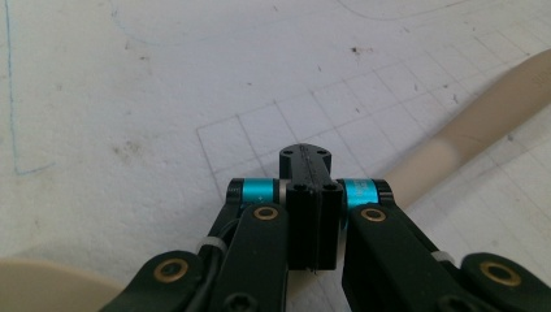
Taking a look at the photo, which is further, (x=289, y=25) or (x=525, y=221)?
(x=289, y=25)

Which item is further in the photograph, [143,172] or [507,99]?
[507,99]

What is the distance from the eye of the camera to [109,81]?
0.460 feet

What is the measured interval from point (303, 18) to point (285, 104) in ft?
0.233

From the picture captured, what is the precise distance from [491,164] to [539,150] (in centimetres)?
2.9

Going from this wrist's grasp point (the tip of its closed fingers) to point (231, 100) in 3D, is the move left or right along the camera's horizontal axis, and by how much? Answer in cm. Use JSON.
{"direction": "left", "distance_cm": 3.1}

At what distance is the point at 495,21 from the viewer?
186mm

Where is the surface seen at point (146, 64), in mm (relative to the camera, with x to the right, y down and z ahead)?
(-68, -48, 148)

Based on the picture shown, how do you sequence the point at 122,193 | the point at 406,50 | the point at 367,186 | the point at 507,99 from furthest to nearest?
the point at 406,50 → the point at 507,99 → the point at 122,193 → the point at 367,186

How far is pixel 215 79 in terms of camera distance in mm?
145

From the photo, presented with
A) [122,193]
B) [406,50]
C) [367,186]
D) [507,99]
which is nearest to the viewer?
[367,186]

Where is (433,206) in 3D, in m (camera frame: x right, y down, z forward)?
(0.066, 0.021, 0.117)

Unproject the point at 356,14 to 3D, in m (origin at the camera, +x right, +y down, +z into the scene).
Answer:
(0.052, -0.091, 0.181)

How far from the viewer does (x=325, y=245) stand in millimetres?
73

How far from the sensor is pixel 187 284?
0.158 ft

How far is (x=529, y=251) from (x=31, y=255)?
0.186m

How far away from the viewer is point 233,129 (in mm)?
130

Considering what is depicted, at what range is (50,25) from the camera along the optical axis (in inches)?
6.22

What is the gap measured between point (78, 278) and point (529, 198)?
0.578 feet

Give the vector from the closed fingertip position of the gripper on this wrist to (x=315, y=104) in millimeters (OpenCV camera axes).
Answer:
(10, -33, 27)

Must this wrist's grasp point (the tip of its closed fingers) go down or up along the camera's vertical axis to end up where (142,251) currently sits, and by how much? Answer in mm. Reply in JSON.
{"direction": "down", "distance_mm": 27}

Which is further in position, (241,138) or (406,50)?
(406,50)

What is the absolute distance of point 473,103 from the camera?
0.147 meters

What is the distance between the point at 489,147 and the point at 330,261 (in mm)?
111

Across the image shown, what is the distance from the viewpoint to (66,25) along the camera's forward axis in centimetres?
15.9

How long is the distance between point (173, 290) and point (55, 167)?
10.3 centimetres

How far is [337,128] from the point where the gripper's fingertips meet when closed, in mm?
36
